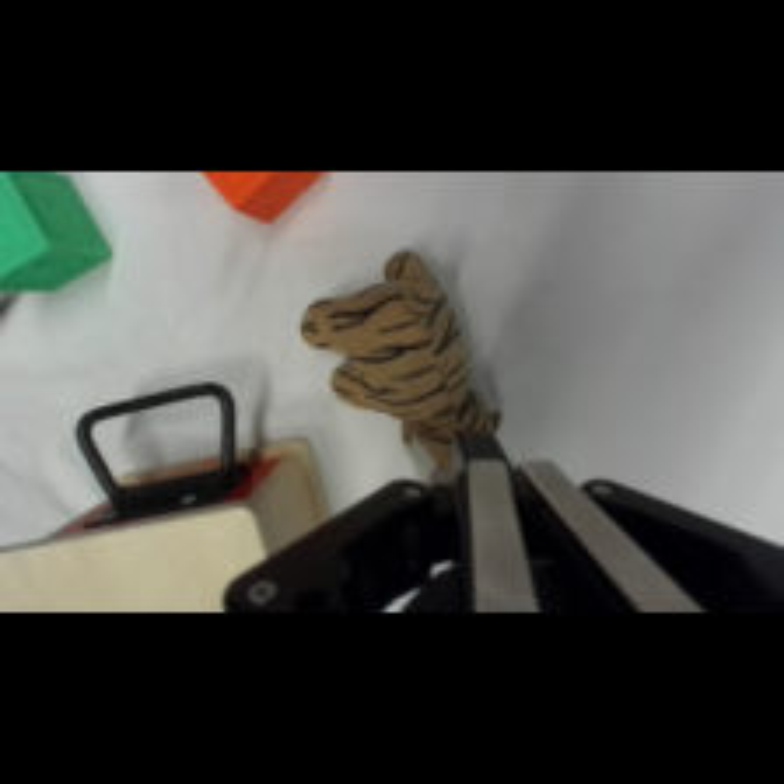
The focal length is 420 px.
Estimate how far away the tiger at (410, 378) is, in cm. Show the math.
Actual size ≈ 9.2 cm
Edges: (359, 292), (449, 442)
Apparent size = √((449 - 359)² + (442 - 292)²) = 175 px
Depth = focal length · actual size / apparent size = 420 · 9.2 / 175 = 22.1 cm
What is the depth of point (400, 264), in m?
0.22
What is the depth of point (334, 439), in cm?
29.5
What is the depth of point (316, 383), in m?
0.29
